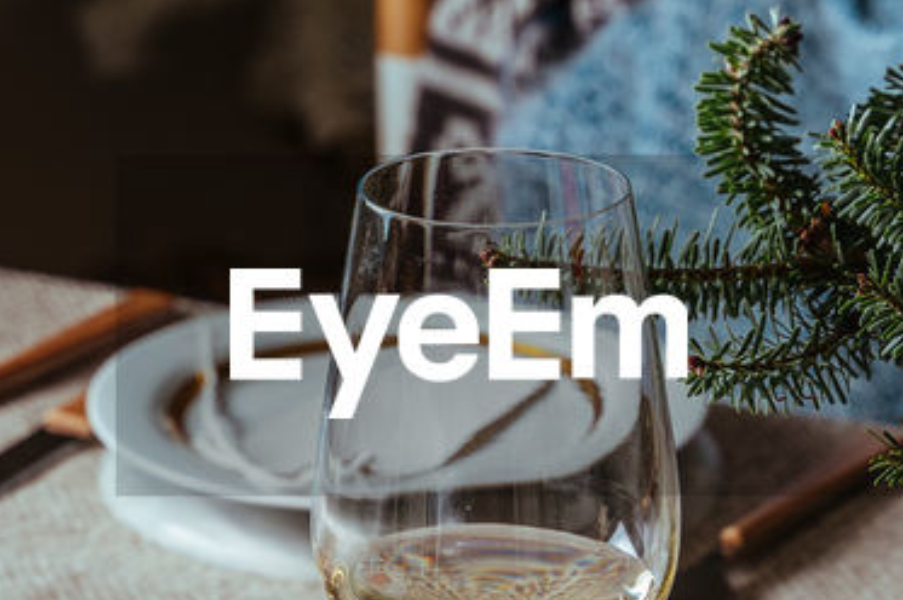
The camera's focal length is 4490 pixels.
(1) From where the camera stands, is the spot at (519, 76) or the stacked white plate near (223, 446) closer?
Solution: stacked white plate near (223, 446)
(2) I'm trying to tell which is farther from the camera, the spot at (838, 49) or the spot at (526, 518).
Solution: spot at (838, 49)
(3) I want to know how far the spot at (509, 32) is from the camera. Report lengths in feet. Digits only.
Solution: 6.9
